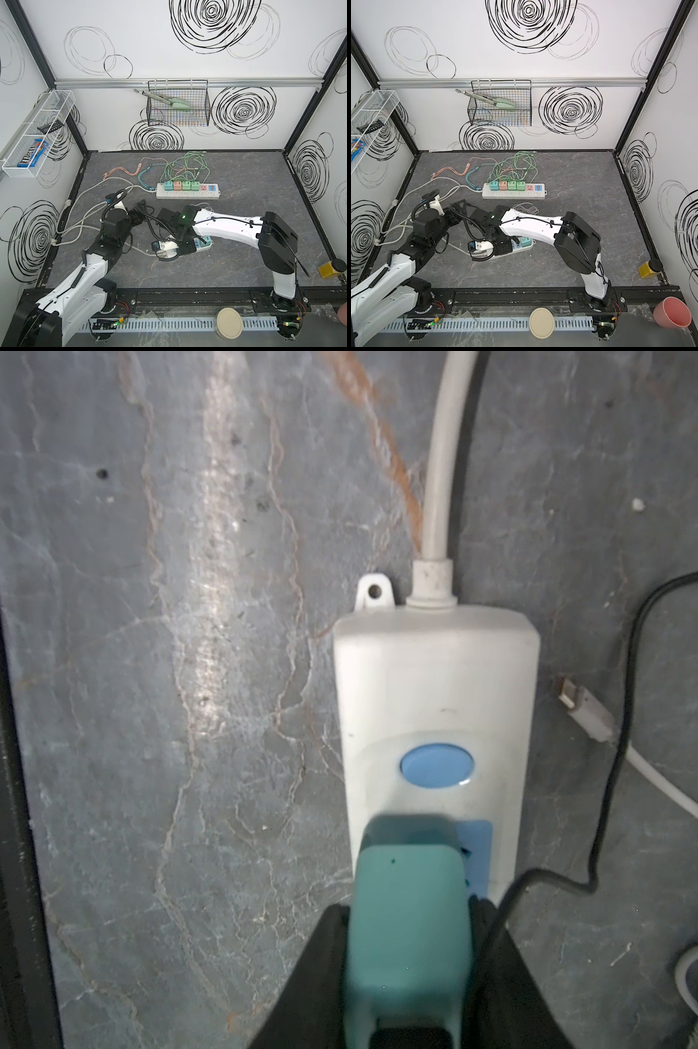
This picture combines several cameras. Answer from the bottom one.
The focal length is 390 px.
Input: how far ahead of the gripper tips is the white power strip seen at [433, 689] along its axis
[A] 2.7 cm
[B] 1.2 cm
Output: A
